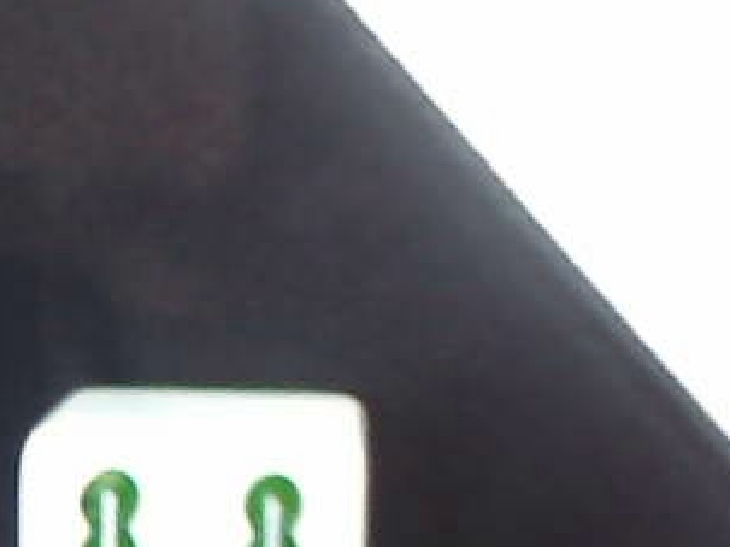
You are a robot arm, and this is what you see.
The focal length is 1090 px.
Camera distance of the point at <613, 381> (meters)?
0.127 meters
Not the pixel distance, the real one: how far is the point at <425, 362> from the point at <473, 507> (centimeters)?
1.8 centimeters
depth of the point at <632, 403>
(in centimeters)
12.8 centimeters
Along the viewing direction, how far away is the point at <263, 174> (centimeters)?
12.5 centimeters
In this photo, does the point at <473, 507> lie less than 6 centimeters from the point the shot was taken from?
no
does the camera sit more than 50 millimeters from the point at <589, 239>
yes
